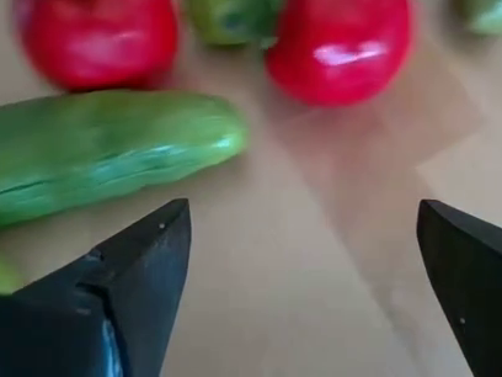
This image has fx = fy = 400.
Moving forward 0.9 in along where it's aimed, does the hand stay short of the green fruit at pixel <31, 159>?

yes

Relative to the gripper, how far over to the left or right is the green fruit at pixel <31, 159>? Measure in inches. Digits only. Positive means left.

+3.8

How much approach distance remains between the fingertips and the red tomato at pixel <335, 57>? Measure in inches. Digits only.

2.5

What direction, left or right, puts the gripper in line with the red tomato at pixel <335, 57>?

right

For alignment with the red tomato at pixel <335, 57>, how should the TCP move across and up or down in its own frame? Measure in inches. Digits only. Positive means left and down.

(-0.6, -1.4)

